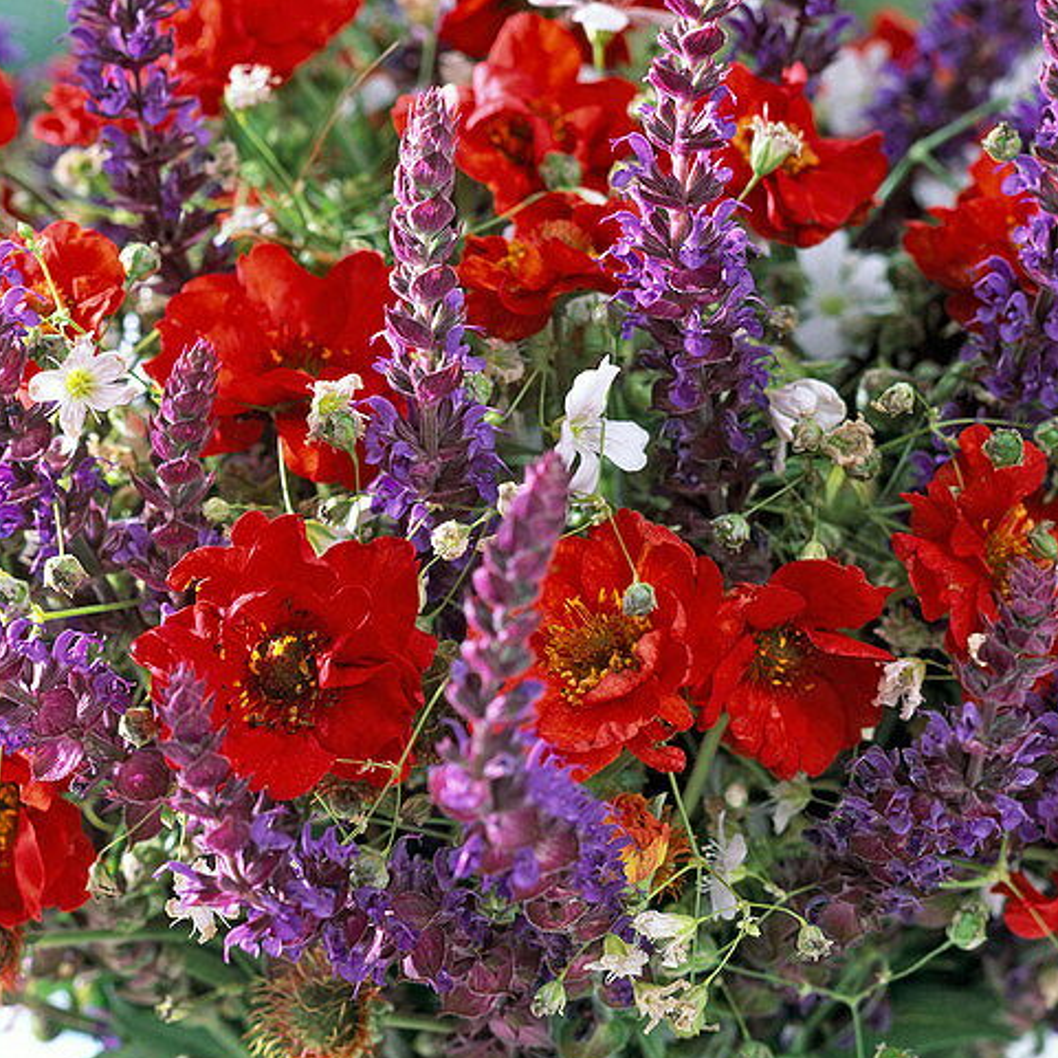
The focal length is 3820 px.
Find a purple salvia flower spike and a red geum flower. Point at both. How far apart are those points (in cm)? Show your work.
Purple salvia flower spike: pixel (693, 221), depth ≈ 50.4 cm
Red geum flower: pixel (300, 654), depth ≈ 50.0 cm
Difference across the image ≈ 7.7 cm
Depth difference = 50.4 - 50.0 = 0.4 cm
Distance = √(difference across the image² + depth difference²) = √(7.7² + 0.4²) = 7.7 cm
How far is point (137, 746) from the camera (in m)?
0.513
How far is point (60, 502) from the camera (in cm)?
52.6
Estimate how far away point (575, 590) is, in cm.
50.7
